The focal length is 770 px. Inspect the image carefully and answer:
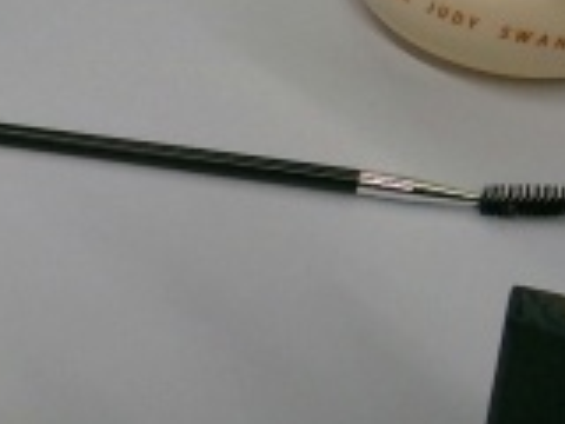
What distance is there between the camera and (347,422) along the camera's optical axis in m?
0.16

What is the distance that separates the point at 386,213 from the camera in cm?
20.1

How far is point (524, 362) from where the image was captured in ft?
0.32

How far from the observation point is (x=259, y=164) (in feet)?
0.67

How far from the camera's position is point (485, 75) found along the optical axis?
239 millimetres

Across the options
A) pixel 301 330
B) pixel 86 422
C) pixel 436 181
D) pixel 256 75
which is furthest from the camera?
pixel 256 75

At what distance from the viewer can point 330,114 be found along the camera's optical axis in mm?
223

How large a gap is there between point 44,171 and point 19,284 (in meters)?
0.04

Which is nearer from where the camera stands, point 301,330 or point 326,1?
point 301,330

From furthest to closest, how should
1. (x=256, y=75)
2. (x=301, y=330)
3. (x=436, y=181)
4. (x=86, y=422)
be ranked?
(x=256, y=75)
(x=436, y=181)
(x=301, y=330)
(x=86, y=422)

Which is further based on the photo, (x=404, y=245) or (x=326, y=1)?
(x=326, y=1)

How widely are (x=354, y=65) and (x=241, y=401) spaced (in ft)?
0.38

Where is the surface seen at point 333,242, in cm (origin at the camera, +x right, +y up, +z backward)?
(1.1, -0.8, -19.3)

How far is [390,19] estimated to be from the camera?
23.7cm

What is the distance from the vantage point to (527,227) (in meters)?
0.20

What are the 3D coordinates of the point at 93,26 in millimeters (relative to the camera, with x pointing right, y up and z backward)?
(-61, 59, -243)

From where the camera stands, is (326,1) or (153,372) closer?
(153,372)

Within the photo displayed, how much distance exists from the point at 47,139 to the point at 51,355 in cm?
6.6

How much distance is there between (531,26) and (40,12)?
145mm

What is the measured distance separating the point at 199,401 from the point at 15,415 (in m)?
0.04

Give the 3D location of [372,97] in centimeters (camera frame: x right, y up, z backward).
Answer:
(2.4, 3.2, -23.0)

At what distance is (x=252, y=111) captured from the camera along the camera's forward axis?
0.22 m
